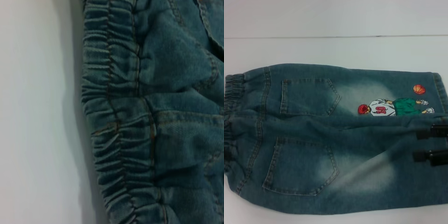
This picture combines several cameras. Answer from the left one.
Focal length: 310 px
How far from the camera would you say the point at (80, 213) is in mm? Return JSON.
Answer:
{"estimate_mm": 183}
Tell me how far into the scene the ruched waistband at (116, 119) sits, measured from the camera. In mm, please. Return JSON.
Answer:
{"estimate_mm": 200}
which one is more distant the point at (84, 105) or the point at (210, 168)
Return JSON.
Answer:
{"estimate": "point at (210, 168)"}
Work out how far the point at (177, 217) is from the camera's viewpoint. In mm, please. Return JSON.
Answer:
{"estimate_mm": 209}
